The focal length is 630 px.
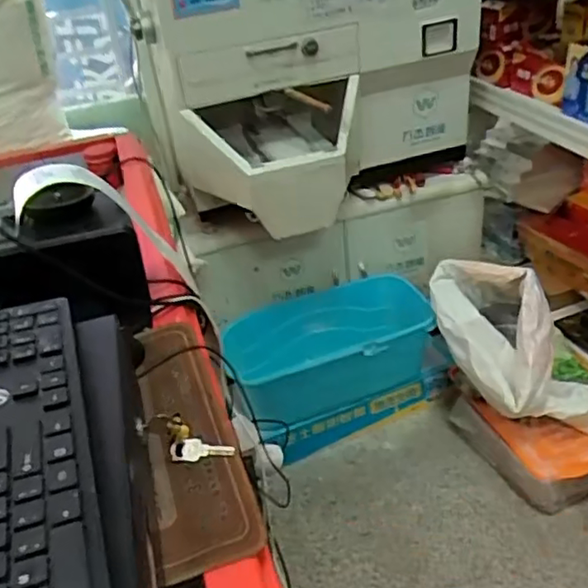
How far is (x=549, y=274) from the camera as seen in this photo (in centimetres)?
149.7

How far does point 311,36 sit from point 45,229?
60.8 cm

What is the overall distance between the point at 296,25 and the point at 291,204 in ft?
1.047

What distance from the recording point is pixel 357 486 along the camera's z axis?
56.30 inches

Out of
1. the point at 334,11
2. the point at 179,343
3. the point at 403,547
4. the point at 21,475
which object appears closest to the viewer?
the point at 21,475

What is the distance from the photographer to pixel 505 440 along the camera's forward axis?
53.23 inches

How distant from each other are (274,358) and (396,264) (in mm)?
372

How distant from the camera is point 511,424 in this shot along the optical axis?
4.493ft

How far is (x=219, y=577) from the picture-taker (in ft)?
1.420

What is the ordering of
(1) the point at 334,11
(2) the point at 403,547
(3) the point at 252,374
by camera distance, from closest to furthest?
(1) the point at 334,11, (2) the point at 403,547, (3) the point at 252,374

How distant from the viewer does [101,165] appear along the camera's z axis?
3.647 ft

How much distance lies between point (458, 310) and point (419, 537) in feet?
1.607

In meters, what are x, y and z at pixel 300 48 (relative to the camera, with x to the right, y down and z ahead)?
(0.011, -0.419, 1.067)

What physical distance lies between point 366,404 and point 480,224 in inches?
20.13

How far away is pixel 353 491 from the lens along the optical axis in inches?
56.05

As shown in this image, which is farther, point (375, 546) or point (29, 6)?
point (375, 546)

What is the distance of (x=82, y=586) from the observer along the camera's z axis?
1.003ft

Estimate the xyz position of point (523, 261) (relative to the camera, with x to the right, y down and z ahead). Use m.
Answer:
(0.575, -0.082, 1.566)

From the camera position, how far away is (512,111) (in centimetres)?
125.2

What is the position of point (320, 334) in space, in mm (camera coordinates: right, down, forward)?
(62, 97, 1492)

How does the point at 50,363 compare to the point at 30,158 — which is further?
the point at 30,158

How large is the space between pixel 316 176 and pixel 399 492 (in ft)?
2.436

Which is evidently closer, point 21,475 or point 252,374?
point 21,475
